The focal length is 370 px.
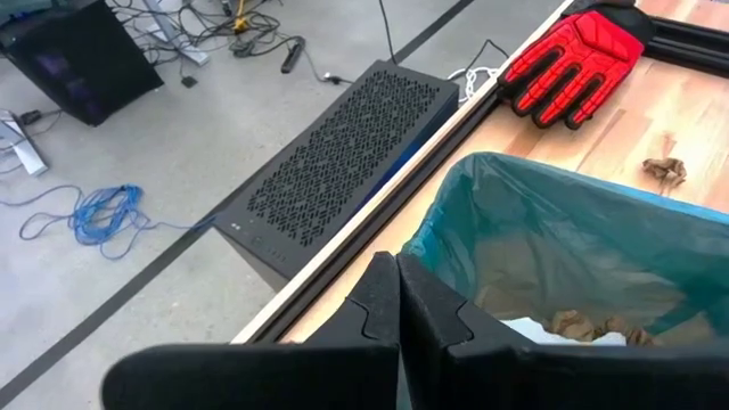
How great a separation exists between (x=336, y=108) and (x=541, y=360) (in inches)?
35.39

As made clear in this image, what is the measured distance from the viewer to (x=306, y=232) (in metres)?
0.699

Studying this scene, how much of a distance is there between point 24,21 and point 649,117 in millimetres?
2307

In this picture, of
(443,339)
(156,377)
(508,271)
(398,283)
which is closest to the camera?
(156,377)

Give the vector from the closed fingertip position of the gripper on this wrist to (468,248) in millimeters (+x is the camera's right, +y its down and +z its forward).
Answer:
(56, 7, 130)

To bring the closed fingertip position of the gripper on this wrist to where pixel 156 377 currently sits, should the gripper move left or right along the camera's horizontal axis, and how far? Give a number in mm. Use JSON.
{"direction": "left", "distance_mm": 30}

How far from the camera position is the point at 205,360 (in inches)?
1.34

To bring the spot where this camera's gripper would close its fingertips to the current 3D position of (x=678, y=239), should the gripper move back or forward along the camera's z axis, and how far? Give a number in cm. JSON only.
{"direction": "forward", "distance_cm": 7.3}

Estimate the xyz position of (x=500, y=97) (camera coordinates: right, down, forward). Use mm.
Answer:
(188, -157, 518)

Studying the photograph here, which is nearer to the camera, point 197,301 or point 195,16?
point 197,301

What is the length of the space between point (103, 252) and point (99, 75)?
3.195 feet

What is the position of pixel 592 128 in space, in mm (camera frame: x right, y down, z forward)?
(307, -109, 498)

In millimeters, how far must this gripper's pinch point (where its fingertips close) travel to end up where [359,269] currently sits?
331

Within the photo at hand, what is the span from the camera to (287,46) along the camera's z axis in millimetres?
2116

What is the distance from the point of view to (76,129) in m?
1.964

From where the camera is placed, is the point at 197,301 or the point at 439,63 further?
the point at 439,63

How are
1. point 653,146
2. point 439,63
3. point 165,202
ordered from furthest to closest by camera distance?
1. point 439,63
2. point 165,202
3. point 653,146

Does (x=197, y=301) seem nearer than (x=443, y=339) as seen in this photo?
No

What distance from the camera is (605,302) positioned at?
245 mm

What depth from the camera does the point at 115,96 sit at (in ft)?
6.388

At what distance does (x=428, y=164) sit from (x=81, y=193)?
6.021 ft

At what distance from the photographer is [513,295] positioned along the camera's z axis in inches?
11.43

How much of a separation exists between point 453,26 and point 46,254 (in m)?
2.218

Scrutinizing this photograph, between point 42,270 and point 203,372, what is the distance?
1940 millimetres

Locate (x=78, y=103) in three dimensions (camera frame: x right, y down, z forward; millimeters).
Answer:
(-1463, -534, 1845)

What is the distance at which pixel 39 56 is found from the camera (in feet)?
5.403

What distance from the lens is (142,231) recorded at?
149.9cm
